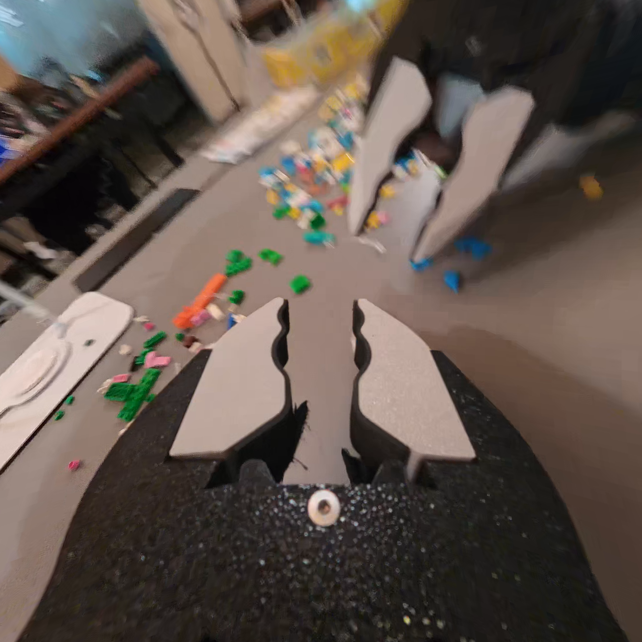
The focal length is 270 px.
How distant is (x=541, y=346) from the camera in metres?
0.152

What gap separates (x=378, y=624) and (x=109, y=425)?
0.287 metres

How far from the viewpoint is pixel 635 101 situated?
0.586ft

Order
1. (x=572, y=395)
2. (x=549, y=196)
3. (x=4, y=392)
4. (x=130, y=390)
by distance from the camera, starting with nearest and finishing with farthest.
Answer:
(x=572, y=395), (x=549, y=196), (x=130, y=390), (x=4, y=392)

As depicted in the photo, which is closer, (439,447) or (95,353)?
(439,447)

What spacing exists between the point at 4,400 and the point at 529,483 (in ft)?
1.601

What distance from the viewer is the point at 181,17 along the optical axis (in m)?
2.999

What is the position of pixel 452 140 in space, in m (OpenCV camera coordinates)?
(0.089, -0.122, 0.183)

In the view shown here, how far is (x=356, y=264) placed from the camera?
239 millimetres

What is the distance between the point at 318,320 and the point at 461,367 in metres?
0.109

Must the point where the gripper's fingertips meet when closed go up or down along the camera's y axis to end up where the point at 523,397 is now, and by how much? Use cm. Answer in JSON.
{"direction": "down", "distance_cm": 5.0}

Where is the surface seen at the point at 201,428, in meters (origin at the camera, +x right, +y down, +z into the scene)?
(-0.030, 0.027, 0.067)

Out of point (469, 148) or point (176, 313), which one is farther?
point (176, 313)

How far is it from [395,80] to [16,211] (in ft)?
5.540

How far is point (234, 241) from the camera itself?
0.338 meters

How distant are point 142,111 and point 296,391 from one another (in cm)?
182.4

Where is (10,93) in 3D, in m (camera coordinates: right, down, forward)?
(-1.225, -0.899, 1.063)

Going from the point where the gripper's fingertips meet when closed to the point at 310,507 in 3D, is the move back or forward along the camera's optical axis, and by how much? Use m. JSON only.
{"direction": "back", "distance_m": 0.094}

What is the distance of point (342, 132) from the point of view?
383mm

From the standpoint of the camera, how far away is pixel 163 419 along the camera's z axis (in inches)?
2.74

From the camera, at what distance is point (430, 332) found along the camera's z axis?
0.180 meters

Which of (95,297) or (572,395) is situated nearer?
(572,395)

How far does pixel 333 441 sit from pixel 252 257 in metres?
0.217

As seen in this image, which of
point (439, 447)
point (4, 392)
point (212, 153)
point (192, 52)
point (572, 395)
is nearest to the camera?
point (439, 447)

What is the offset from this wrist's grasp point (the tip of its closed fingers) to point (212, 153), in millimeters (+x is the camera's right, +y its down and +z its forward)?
(-217, -325, 395)

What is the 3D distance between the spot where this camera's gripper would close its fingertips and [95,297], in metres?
0.404

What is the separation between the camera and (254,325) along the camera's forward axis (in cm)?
10.6
